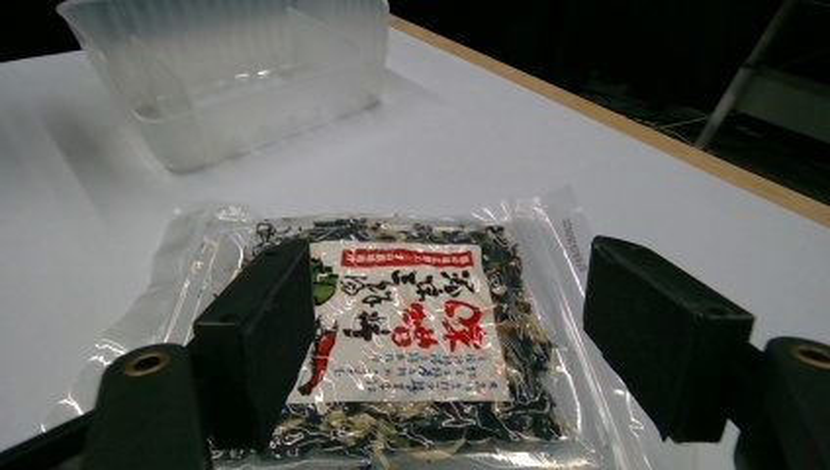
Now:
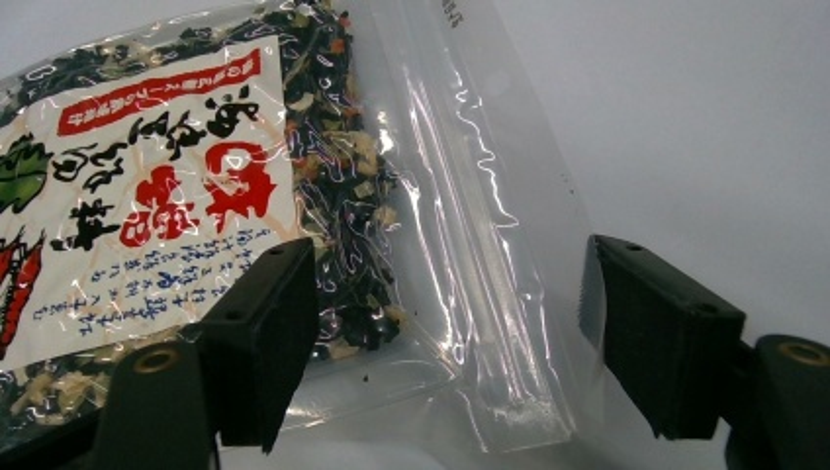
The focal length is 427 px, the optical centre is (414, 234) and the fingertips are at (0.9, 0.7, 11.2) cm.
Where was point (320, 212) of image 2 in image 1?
[514, 355]
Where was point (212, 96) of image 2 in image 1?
[445, 271]
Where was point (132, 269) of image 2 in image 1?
[400, 359]
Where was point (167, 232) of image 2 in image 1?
[421, 343]
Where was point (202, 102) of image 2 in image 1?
[439, 272]
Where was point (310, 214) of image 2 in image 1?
[508, 355]
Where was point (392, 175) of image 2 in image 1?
[554, 344]
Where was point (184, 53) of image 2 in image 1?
[418, 238]
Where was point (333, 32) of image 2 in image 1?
[511, 253]
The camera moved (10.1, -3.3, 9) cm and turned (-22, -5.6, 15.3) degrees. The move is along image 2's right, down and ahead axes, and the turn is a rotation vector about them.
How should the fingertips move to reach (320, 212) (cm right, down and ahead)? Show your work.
In image 1: (514, 355)
Lens distortion: small
With the camera's turn undone = (514, 355) rotated by (22, 5.6, -15.3) degrees = (563, 154)
Parallax in x = 563 - 320 = 243 px
Pixels from centre = 563 - 414 = 149 px
Depth = (focal length * move right - pixels from centre * move ahead) / parallax = (427 * 10.1 - 149 * 9) / 243 = (4312.7 - 1341) / 243 = 2971.7 / 243 = 12.2 cm
Right of the camera = (x - centre x) * depth / focal length = (320 - 414) * 12.2 / 427 = -2.7 cm
Down from the camera = (y - centre y) * depth / focal length = (212 - 234) * 12.2 / 427 = -0.6 cm
From the fingertips = (right, down, depth) - fingertips = (-2.7, -0.6, 12.2) - (0.9, 0.7, 11.2) = (-3.6, -1.3, 1.0) cm
If I closed now, would that point be between the fingertips? maybe
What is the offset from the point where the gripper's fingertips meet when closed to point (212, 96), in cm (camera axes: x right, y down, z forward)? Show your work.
In image 1: (445, 271)
Lens distortion: small
With the camera's turn undone = (445, 271) rotated by (22, 5.6, -15.3) degrees = (476, 88)
Parallax in x = 476 - 212 = 264 px
Pixels from centre = 476 - 414 = 62 px
Depth = (focal length * move right - pixels from centre * move ahead) / parallax = (427 * 10.1 - 62 * 9) / 264 = (4312.7 - 558) / 264 = 3754.7 / 264 = 14.2 cm
Right of the camera = (x - centre x) * depth / focal length = (212 - 414) * 14.2 / 427 = -6.7 cm
Down from the camera = (y - centre y) * depth / focal length = (96 - 234) * 14.2 / 427 = -4.6 cm
From the fingertips = (right, down, depth) - fingertips = (-6.7, -4.6, 14.2) - (0.9, 0.7, 11.2) = (-7.6, -5.3, 3.0) cm
If I closed now, would that point be between the fingertips? no
